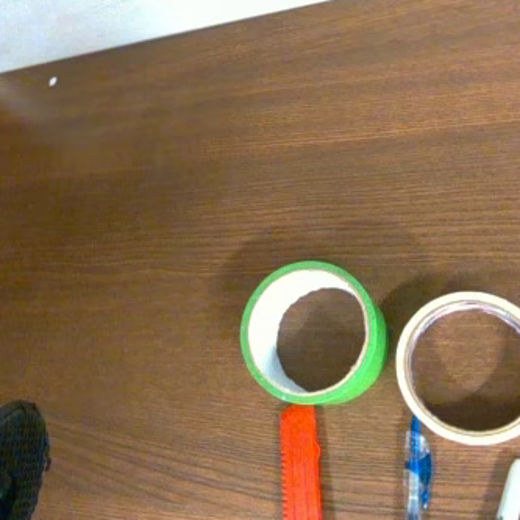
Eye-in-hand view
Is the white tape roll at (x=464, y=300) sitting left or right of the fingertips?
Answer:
I'd say right.
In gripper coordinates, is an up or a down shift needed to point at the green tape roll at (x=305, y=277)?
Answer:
The gripper should go down.
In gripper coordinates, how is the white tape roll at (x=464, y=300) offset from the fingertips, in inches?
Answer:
Shift 4.2 inches right, 4.0 inches down and 8.1 inches forward.
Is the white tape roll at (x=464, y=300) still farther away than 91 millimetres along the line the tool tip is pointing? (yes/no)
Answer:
Yes
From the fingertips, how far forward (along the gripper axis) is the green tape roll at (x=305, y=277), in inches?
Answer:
9.1 inches forward.
